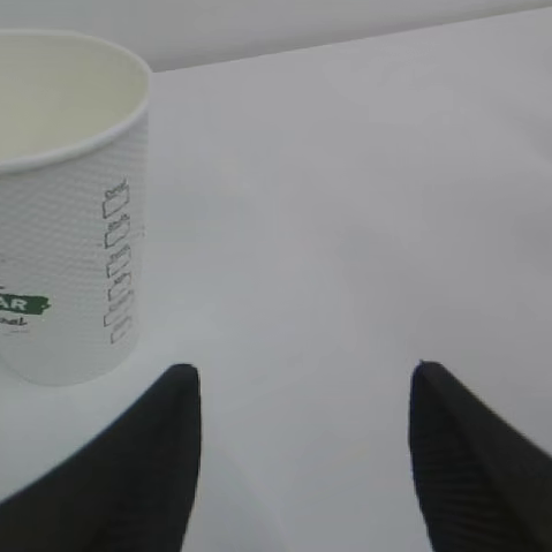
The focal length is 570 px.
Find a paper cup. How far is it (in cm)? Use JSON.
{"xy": [43, 205], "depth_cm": 15.9}
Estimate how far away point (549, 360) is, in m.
0.260
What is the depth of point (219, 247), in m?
0.296
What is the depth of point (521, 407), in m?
0.240
